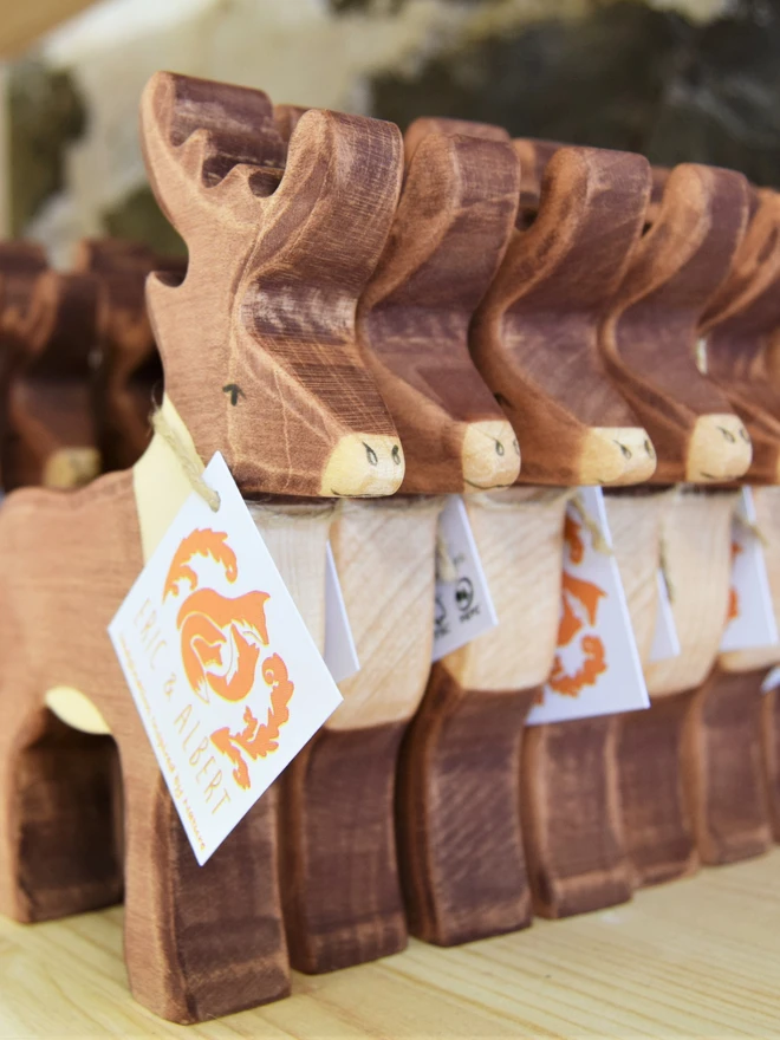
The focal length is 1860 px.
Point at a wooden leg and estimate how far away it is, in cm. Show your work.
Position in the image: (462, 813)
Edge pixels: (446, 669), (462, 941)
Size in pixels = √((462 − 446)² + (941 − 669)²) = 272 px
Real size ≈ 5.4 cm
Distance from the camera = focal length × real size ÷ size in pixels = 1860 × 5.4 ÷ 272 = 36.9 cm
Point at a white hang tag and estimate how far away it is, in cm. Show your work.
Position in the image: (219, 662)
Edge pixels: (208, 857), (212, 460)
Size in pixels = √((212 − 208)² + (857 − 460)²) = 397 px
Real size ≈ 6.9 cm
Distance from the camera = focal length × real size ÷ size in pixels = 1860 × 6.9 ÷ 397 = 32.3 cm
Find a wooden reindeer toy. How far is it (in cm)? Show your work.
Position in the image: (402, 540)
Edge pixels: (325, 966), (467, 138)
Size in pixels = √((467 − 325)² + (966 − 138)²) = 840 px
Real size ≈ 15.5 cm
Distance from the camera = focal length × real size ÷ size in pixels = 1860 × 15.5 ÷ 840 = 34.3 cm
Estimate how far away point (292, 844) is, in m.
0.35
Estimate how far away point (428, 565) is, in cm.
35.0
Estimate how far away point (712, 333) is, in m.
0.39
